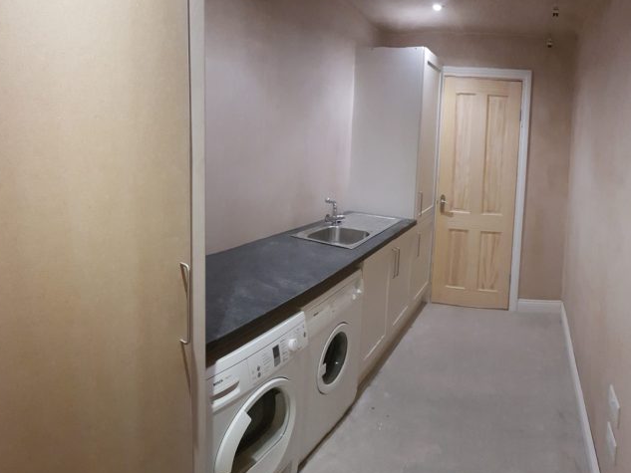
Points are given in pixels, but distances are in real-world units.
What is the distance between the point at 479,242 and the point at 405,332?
3.97 feet

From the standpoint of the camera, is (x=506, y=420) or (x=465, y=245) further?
(x=465, y=245)

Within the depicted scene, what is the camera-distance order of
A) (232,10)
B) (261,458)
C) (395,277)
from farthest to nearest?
(395,277)
(232,10)
(261,458)

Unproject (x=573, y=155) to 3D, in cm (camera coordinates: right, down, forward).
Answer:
(208, -65, 429)

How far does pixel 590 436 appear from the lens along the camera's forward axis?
2528 millimetres

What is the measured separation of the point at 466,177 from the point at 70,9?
419 cm

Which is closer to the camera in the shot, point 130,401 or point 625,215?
point 130,401

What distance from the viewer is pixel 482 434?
272 centimetres

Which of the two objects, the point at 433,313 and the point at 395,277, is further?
the point at 433,313

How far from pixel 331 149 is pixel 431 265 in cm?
168

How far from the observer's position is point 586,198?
129 inches

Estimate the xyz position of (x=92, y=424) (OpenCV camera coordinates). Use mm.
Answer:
(-450, 380, 1108)

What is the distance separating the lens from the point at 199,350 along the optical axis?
1469mm

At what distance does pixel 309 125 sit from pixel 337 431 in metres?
1.85

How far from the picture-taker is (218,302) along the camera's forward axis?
1.93m

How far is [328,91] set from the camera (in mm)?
3666

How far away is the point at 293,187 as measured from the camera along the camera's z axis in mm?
3333

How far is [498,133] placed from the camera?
4.64 meters

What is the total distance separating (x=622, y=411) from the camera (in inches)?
72.9

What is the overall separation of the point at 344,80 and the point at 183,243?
286 cm

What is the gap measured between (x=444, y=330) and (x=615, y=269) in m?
2.22

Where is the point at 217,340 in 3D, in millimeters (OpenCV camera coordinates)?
(-284, 302, 1587)

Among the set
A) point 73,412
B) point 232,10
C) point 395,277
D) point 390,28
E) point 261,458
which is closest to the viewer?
point 73,412
